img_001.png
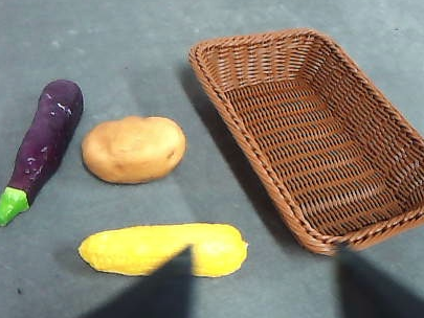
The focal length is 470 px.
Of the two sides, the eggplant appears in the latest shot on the left.
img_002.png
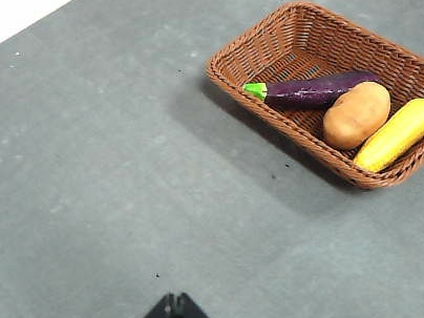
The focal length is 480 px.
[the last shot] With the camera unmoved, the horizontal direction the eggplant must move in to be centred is left.
